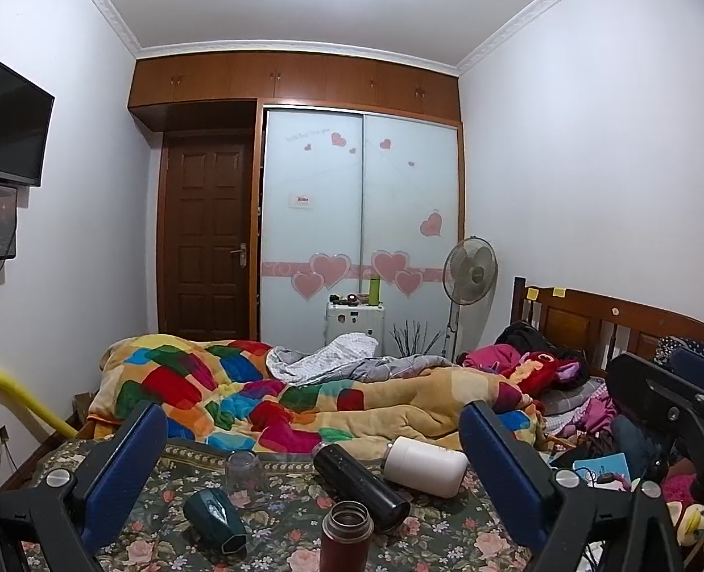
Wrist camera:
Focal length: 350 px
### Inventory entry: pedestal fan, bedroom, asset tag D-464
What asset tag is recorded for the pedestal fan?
The pedestal fan's asset tag is D-464.

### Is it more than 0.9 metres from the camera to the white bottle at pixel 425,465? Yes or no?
No.

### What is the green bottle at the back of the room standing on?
A small white cabinet

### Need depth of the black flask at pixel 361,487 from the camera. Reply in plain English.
It's about 0.46 metres away.

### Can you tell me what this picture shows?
A bedroom with a colourful patchwork quilt on the bed, several bottles and cups on a floral cloth in front, and a wardrobe, a door and a fan behind.

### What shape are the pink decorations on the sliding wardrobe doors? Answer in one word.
Hearts

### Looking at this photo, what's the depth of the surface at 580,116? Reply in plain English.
Roughly 1.26 metres from the viewpoint.

